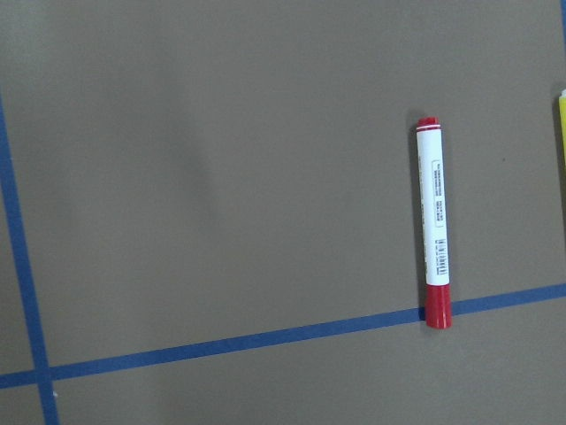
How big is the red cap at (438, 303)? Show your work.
Actual size ~ 3.0 cm
Edges: (438, 286), (438, 328)
Size in the image = 328 - 286 = 42 px
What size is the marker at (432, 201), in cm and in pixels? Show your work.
Actual size ~ 14.7 cm
Edges: (428, 117), (439, 328)
Size in the image = sqrt((439 - 428)**2 + (328 - 117)**2) = 211 px
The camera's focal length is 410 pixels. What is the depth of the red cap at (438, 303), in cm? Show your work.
Distance = focal length * actual size / size in the image = 410 * 3.0 / 42 = 29.3 cm
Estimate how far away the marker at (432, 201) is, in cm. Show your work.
Distance = focal length * actual size / size in the image = 410 * 14.7 / 211 = 28.6 cm
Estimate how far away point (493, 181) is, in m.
0.296
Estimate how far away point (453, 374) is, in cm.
30.2
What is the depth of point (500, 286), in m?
0.301
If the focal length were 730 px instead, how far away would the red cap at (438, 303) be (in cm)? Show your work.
Distance = focal length * actual size / size in the image = 730 * 3.0 / 42 = 52.1 cm
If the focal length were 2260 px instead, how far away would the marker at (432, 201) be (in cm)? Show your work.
Distance = focal length * actual size / size in the image = 2260 * 14.7 / 211 = 157.5 cm
